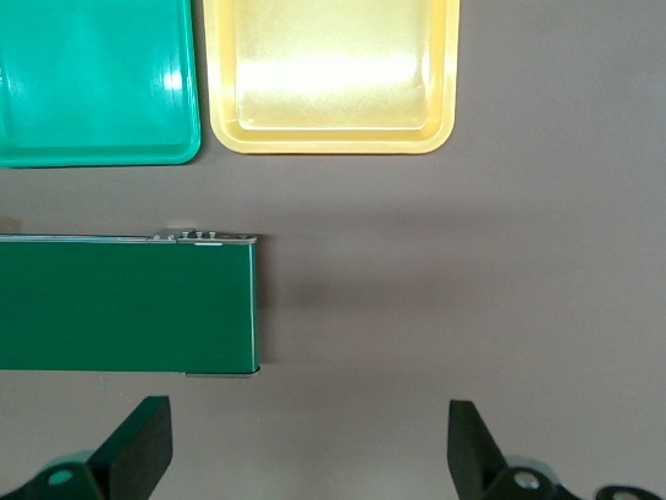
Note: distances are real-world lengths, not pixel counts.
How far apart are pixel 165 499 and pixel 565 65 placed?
752 millimetres

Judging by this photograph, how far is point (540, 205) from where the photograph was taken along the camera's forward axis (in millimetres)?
552

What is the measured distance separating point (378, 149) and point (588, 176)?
0.25m

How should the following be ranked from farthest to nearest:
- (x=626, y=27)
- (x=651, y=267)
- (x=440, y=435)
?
(x=440, y=435)
(x=651, y=267)
(x=626, y=27)

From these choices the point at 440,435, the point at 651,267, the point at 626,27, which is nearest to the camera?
the point at 626,27

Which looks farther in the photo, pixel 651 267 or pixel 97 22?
pixel 651 267

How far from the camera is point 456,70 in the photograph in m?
0.49

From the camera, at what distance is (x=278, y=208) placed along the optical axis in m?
0.56

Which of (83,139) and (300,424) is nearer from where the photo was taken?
(83,139)

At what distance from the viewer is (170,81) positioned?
0.53 m

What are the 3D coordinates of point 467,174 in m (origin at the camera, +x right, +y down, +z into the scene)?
(0.157, -0.088, 0.545)

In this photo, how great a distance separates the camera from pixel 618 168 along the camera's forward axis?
53.9 cm

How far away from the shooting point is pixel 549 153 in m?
0.54

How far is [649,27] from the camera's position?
50.2cm

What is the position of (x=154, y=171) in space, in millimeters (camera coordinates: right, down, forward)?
(-208, -91, 554)

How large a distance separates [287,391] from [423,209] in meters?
0.29

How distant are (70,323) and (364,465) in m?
0.41

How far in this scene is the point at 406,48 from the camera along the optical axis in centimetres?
51.4

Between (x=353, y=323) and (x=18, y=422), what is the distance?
0.46 metres

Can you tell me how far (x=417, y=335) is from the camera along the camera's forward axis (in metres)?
0.59

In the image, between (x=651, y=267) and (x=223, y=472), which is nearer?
(x=651, y=267)

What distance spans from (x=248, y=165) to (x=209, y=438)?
1.198 ft

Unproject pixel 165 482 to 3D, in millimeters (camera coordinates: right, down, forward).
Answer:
(-228, 317, 654)
